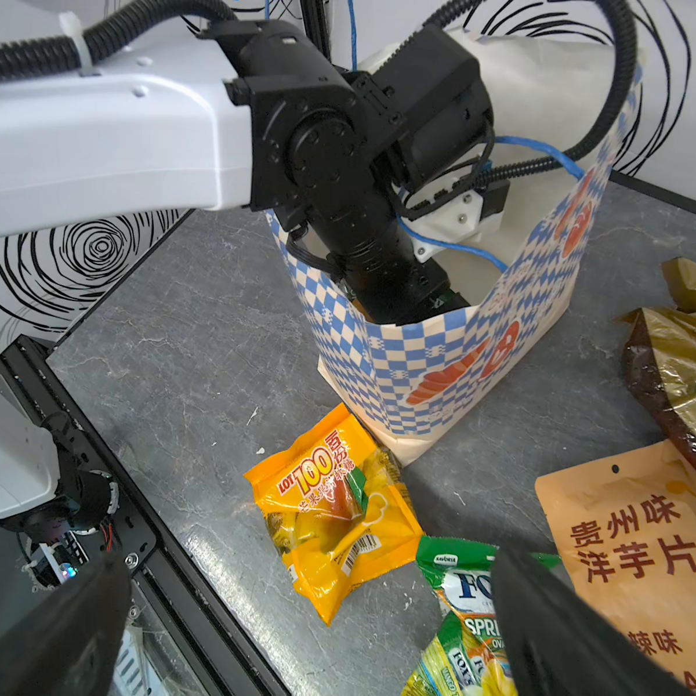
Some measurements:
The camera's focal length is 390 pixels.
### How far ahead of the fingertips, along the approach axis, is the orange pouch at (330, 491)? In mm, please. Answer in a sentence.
The approach-axis offset between the TCP and the orange pouch at (330, 491) is 223 millimeters.

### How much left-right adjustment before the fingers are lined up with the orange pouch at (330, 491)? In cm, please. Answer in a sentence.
To line the gripper up with the orange pouch at (330, 491), it needs to move 2.5 centimeters right.

